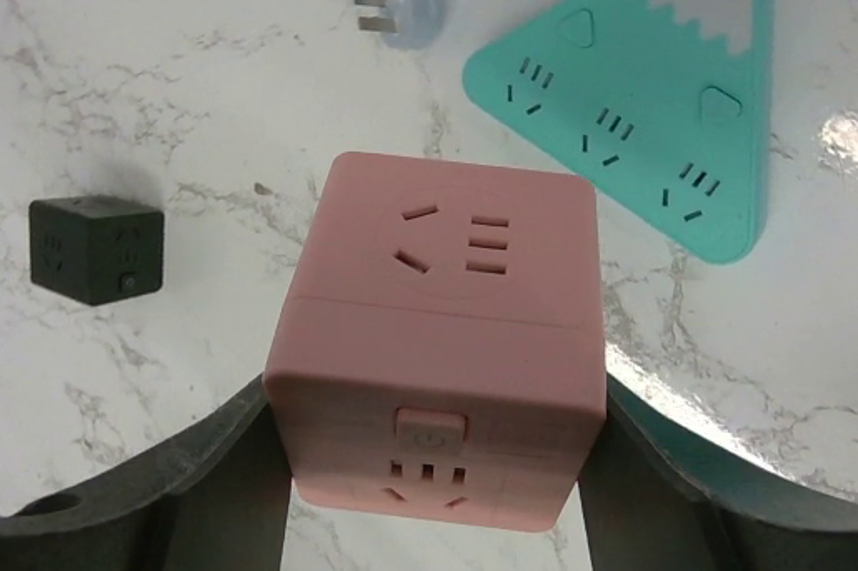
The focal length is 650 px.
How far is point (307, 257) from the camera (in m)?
0.124
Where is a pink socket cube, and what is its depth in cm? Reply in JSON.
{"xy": [445, 323], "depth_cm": 11.4}
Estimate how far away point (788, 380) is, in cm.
29.7
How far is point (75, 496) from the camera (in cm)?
7.9
